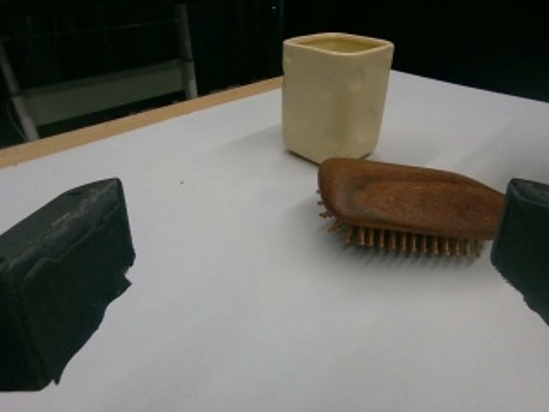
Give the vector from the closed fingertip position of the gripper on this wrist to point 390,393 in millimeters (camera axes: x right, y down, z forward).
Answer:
(48, 96, 71)

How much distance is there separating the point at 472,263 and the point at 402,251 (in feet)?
0.157

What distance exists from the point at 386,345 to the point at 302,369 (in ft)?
0.160

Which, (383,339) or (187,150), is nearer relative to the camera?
(383,339)

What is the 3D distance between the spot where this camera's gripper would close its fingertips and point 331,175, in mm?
153

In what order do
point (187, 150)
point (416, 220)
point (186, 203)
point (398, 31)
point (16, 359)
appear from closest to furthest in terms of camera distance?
point (16, 359) → point (416, 220) → point (186, 203) → point (187, 150) → point (398, 31)

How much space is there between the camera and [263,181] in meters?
0.350

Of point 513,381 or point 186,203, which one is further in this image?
point 186,203

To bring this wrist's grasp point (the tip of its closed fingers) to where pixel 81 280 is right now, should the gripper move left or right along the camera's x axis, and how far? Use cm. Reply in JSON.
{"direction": "left", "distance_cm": 4.6}

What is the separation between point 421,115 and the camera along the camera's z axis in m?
0.490

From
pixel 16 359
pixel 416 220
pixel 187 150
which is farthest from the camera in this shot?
pixel 187 150

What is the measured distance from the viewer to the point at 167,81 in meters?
1.784

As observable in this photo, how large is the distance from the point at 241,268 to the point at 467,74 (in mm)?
690

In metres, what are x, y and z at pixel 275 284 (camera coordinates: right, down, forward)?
(0.001, 0.050, 0.240)

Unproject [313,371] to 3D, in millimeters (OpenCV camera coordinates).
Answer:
(20, 84, 188)

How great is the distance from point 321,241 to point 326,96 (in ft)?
0.430

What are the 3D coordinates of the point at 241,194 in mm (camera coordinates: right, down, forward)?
(-29, -10, 329)

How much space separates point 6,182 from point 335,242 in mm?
304

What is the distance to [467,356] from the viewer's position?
19.5 cm

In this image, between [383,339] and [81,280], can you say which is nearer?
[81,280]

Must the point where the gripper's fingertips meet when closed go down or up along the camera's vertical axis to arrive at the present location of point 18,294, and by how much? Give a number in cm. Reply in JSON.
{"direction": "down", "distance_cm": 1.8}

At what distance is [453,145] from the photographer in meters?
0.416

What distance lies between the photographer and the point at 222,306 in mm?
225

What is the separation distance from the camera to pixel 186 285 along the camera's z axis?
9.42 inches

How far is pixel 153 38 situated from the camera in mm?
1856

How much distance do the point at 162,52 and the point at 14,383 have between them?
205.8cm

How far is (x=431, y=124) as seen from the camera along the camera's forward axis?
1.521 ft
